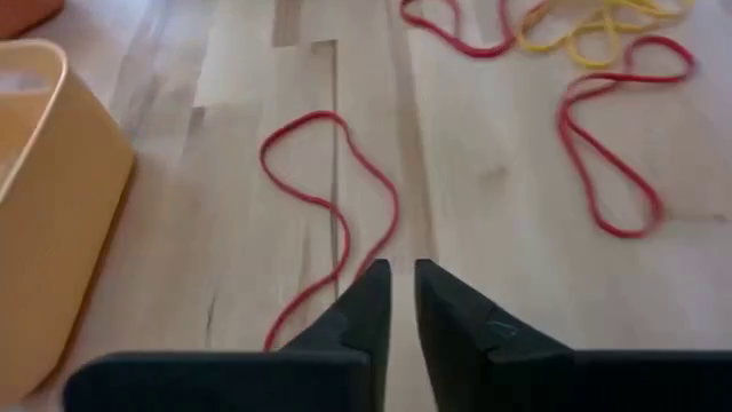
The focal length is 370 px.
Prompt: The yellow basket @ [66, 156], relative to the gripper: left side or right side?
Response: Left

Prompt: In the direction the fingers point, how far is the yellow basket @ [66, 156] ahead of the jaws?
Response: About 52mm

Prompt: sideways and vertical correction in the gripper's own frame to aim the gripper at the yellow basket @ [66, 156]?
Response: 134mm left / 25mm up

